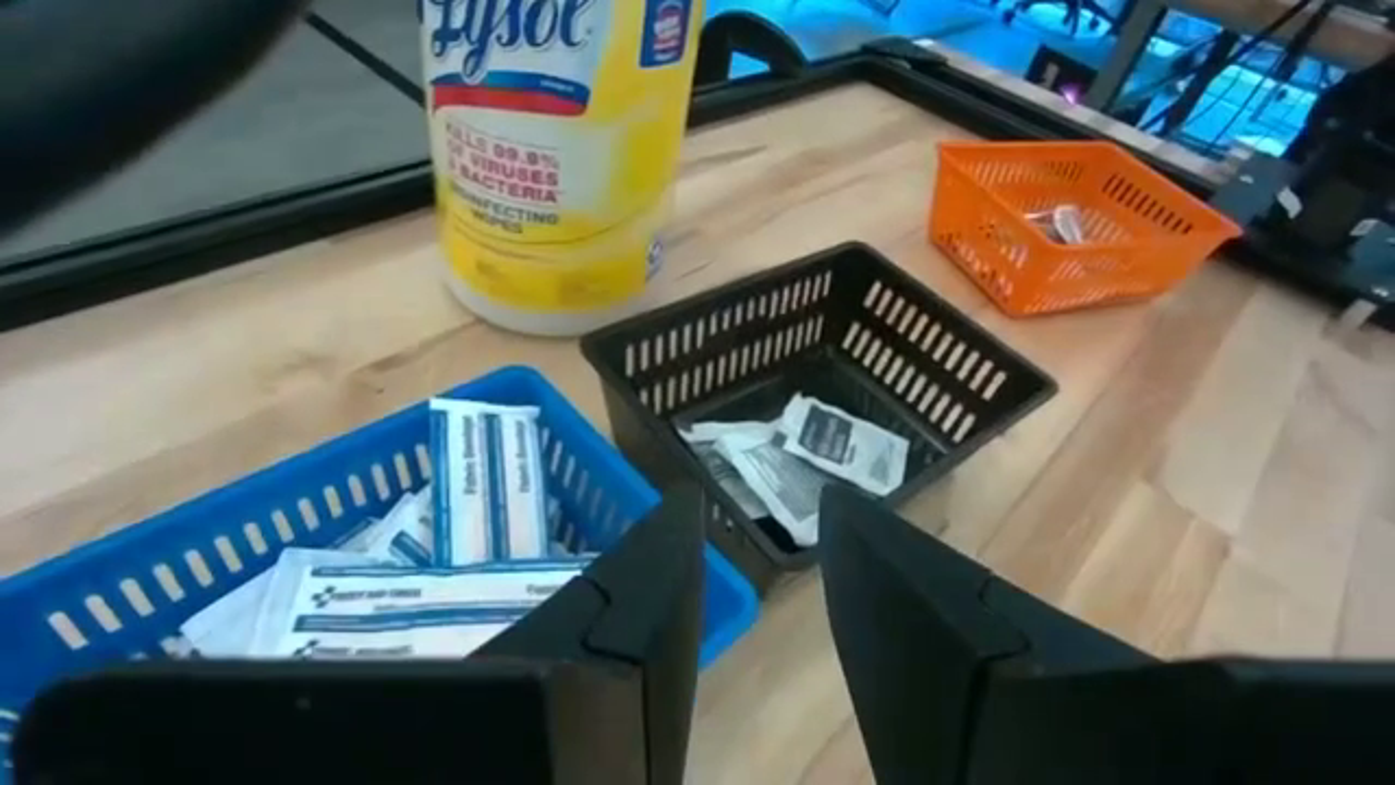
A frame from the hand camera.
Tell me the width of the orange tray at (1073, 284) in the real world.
approx. 18 cm
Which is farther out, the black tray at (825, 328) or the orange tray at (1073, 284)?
the orange tray
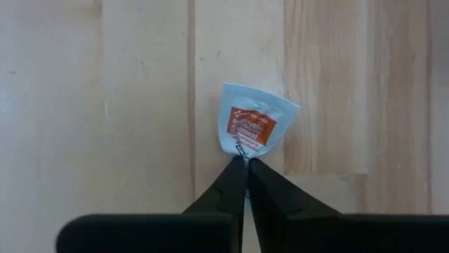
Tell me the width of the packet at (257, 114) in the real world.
approx. 3 cm
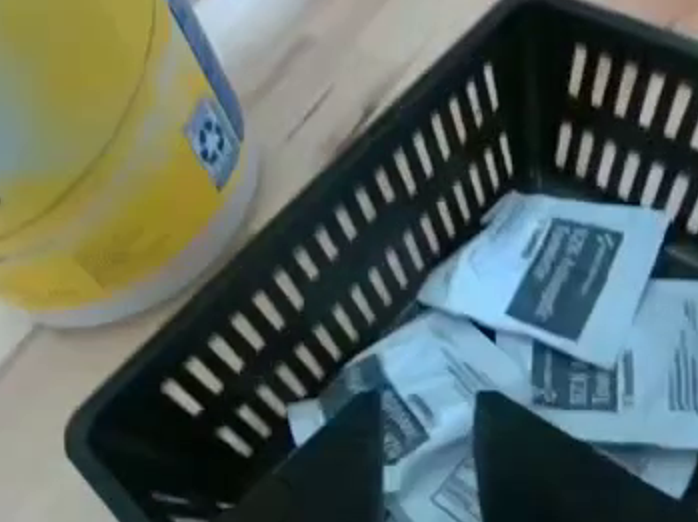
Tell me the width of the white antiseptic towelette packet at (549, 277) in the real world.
approx. 5 cm
